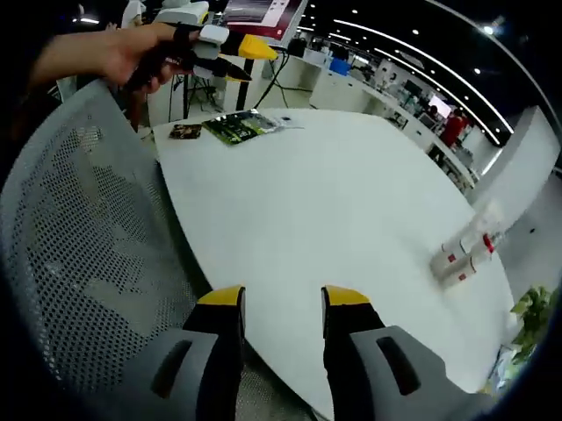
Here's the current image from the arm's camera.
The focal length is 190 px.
**Tell me which of the large white table near (334,202) and the spot at (434,228) is more distant from the lens.**
The spot at (434,228) is further away.

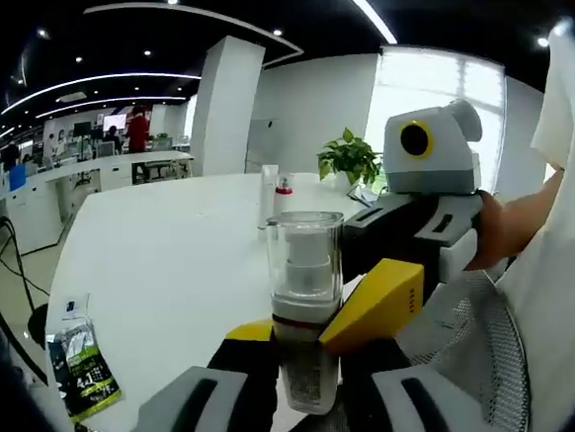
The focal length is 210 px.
**Tell me which of the spot at (392,335) and the white worktop near (169,260) is more distant from the lens.**
The white worktop near (169,260) is further away.

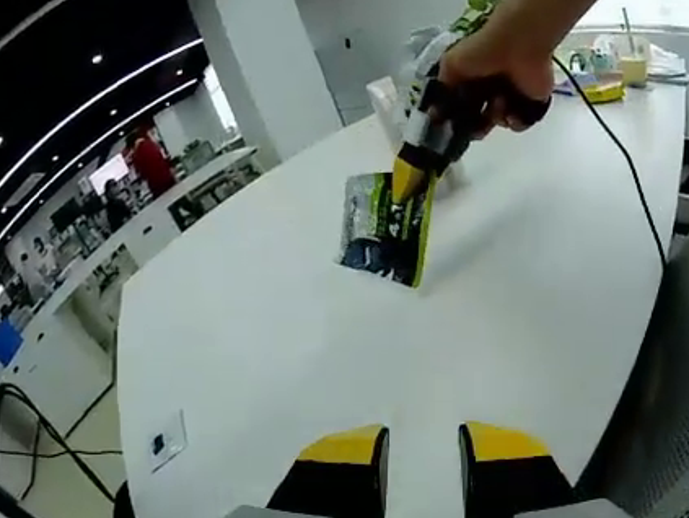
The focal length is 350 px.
**Tell me which of the green plant near (476,12) and the long white table near (258,346) is more distant from the lens.**
The green plant is further away.

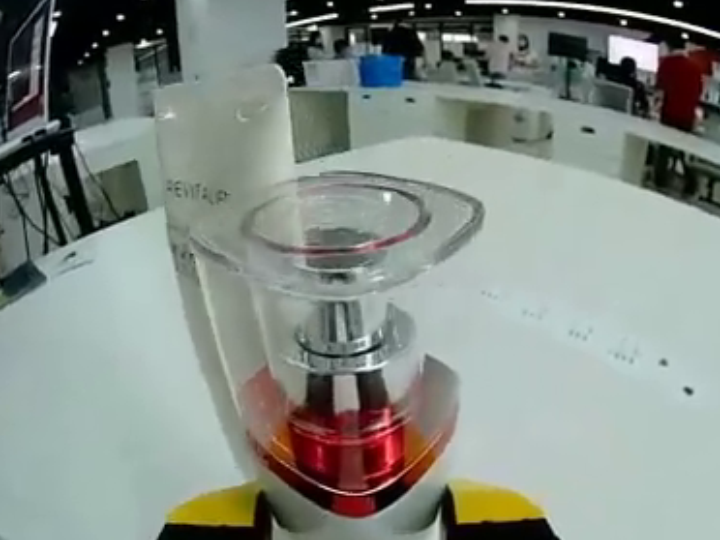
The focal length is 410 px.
**Tell me which of the spot at (537,31) and the red bottle near (343,384) is more distant from the lens.**
The spot at (537,31) is further away.

